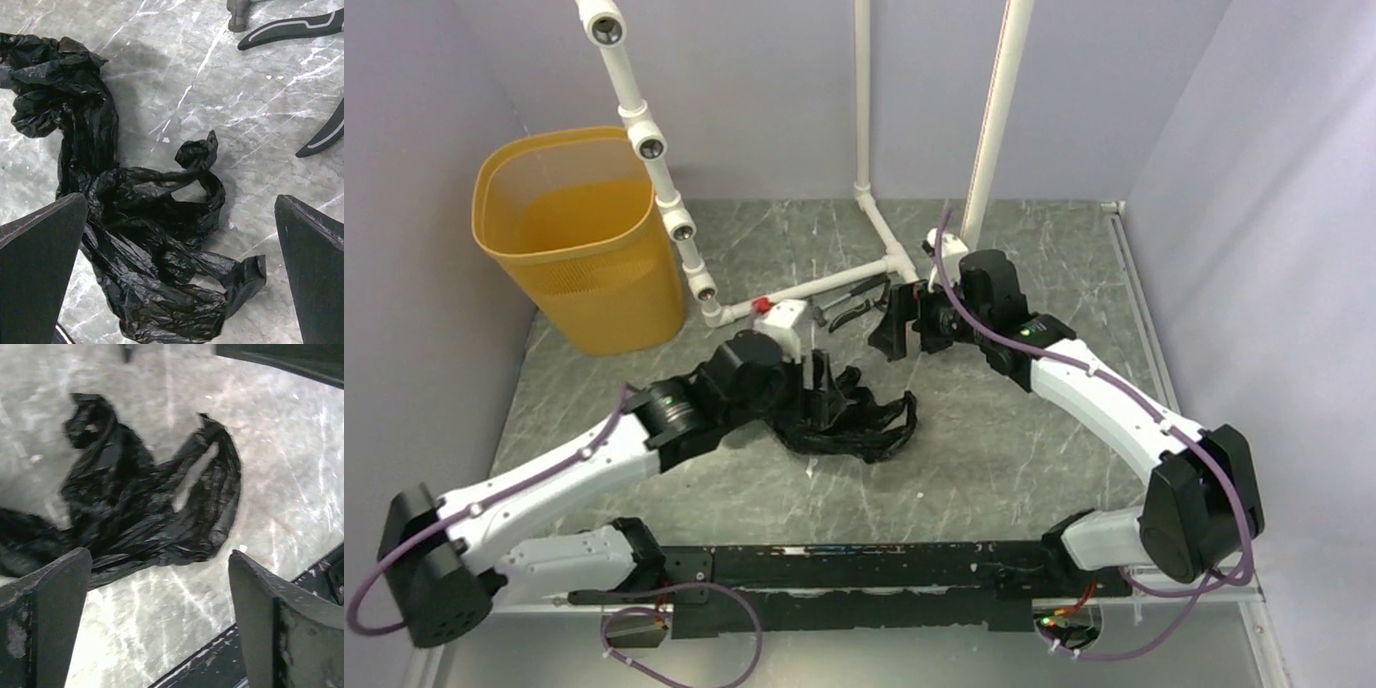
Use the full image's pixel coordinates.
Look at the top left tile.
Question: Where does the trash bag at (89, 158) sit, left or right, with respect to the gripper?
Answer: left

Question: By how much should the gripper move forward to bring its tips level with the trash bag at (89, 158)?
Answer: 5.4 inches

